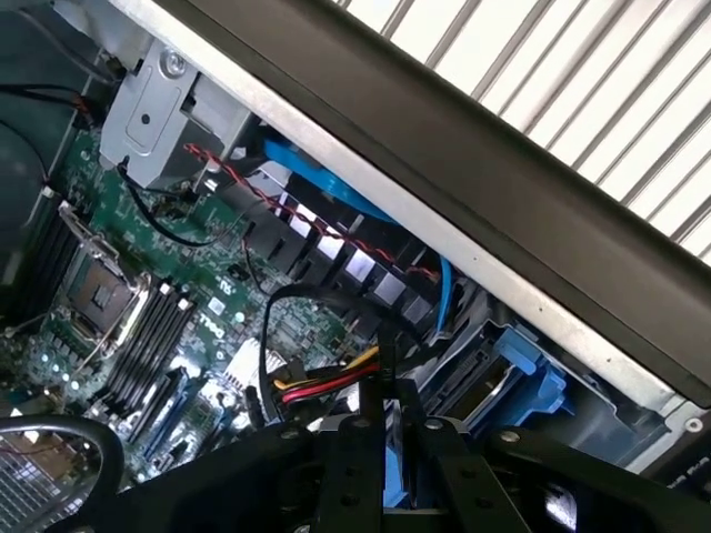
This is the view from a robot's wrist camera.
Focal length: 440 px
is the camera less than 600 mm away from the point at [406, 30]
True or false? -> True.
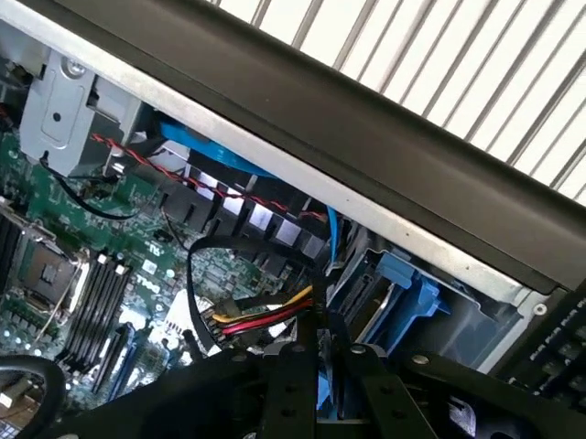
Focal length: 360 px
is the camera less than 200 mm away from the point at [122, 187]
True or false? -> False.
